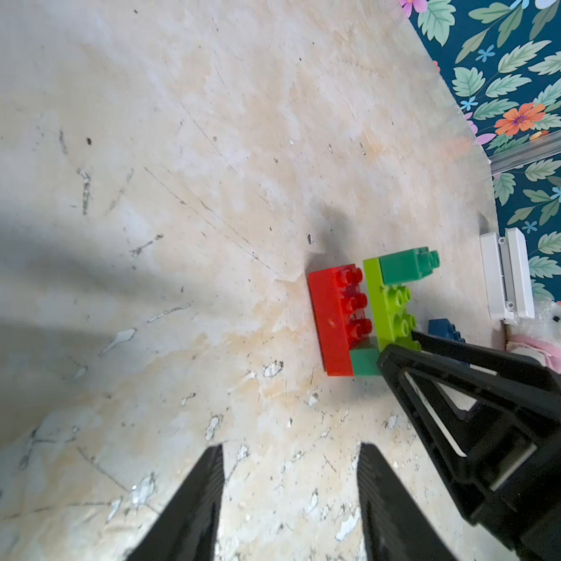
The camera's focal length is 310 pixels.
camera range to the lime-green brick at (392, 311) (inches):
6.8
claw tip to the small dark-green brick at (363, 362) distance (inches):
4.0
the red brick at (335, 321) from gripper fingertips (inches):
4.2
the lime-green brick at (392, 311) left-right offset (inches; use signs: + is right):
2.1
